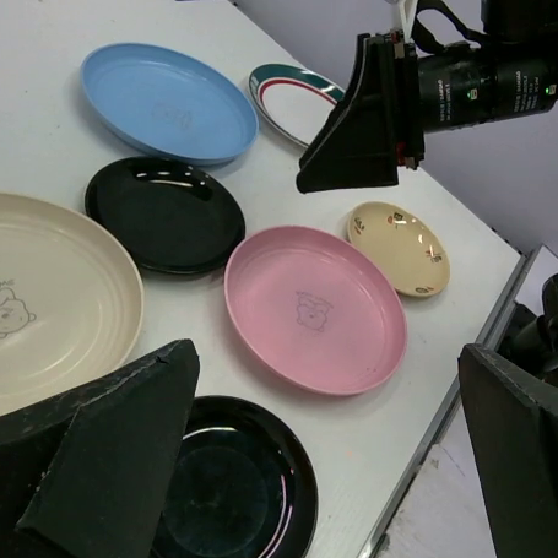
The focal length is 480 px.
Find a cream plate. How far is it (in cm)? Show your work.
Position in the image: (389, 233)
Opposite edges: (361, 204), (442, 290)
Apparent span = sqrt((442 - 361)^2 + (290 - 204)^2) = 118 px
Physical span ≈ 15.2 cm
Distance = focal length * physical span / apparent span = 480 * 15.2 / 118 = 61.8 cm
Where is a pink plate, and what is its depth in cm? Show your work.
Position in the image: (315, 309)
Opposite edges: (245, 240), (386, 380)
Apparent span = sqrt((386 - 245)^2 + (380 - 240)^2) = 199 px
Physical span ≈ 20.0 cm
Distance = focal length * physical span / apparent span = 480 * 20.0 / 199 = 48.2 cm
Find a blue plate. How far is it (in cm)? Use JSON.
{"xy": [160, 98], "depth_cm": 57.7}
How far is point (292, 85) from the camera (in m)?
0.743
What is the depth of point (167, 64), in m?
0.608
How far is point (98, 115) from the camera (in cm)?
49.7
